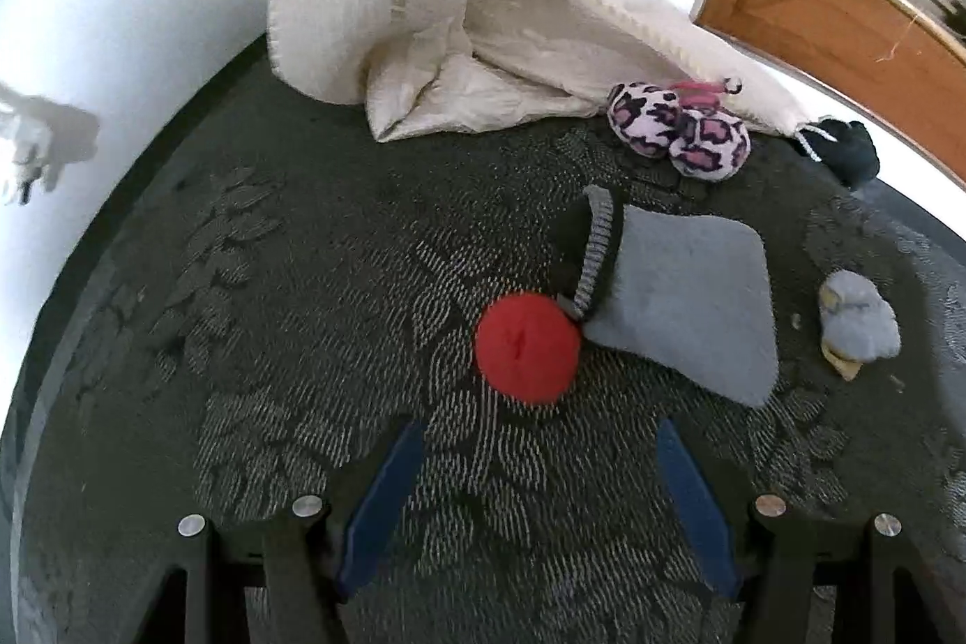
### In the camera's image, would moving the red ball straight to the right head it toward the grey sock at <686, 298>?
Yes

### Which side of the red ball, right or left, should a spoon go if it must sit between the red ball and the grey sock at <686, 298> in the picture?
Right

